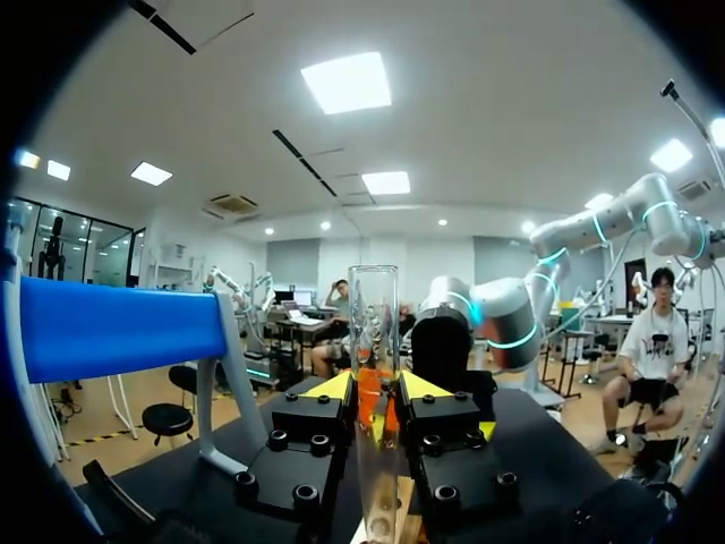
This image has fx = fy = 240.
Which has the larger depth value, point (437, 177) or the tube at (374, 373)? Point (437, 177)
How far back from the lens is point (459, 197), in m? 3.52 m
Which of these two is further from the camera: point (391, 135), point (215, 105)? Point (391, 135)
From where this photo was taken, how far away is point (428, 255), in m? 5.35 m
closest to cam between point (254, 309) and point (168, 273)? Point (254, 309)
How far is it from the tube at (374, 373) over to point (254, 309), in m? 2.96 m
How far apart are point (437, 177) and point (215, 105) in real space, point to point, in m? 2.75 m
